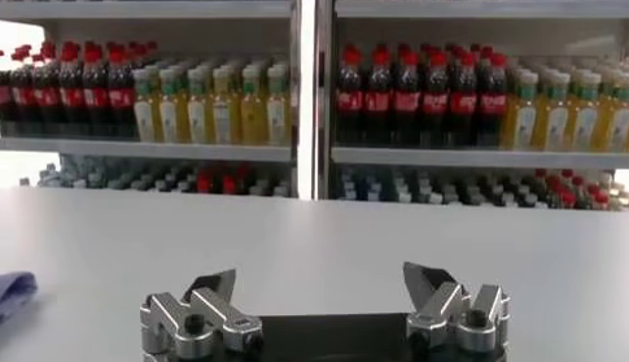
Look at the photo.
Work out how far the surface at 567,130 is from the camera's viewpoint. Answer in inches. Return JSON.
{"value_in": 41.4}
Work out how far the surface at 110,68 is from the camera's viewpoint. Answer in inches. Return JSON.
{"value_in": 44.0}
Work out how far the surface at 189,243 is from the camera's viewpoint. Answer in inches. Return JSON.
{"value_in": 18.9}
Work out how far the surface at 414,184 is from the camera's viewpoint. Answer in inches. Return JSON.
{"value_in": 49.7}
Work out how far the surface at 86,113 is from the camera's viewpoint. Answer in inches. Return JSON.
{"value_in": 46.0}
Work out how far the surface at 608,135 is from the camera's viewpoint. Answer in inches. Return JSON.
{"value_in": 40.8}
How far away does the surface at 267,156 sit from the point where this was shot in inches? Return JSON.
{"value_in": 44.0}
